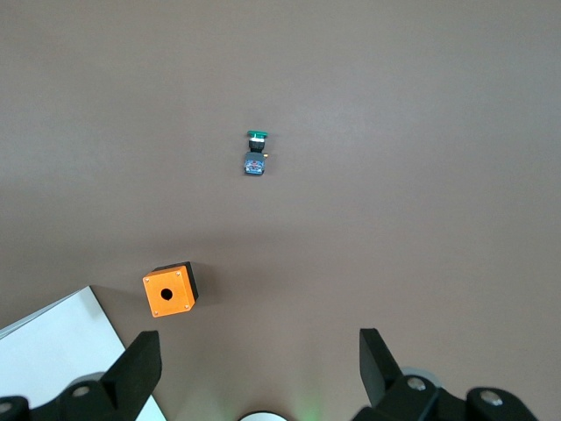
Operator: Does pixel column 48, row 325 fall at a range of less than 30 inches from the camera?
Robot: yes
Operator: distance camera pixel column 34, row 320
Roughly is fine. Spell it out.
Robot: twenty inches
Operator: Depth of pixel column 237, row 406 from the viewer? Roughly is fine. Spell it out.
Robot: twenty-eight inches
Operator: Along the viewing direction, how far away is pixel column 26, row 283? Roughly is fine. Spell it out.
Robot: twenty-seven inches
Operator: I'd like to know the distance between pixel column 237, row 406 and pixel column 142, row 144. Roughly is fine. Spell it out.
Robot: twenty-two inches
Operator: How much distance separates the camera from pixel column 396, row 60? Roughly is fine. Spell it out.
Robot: twenty-four inches
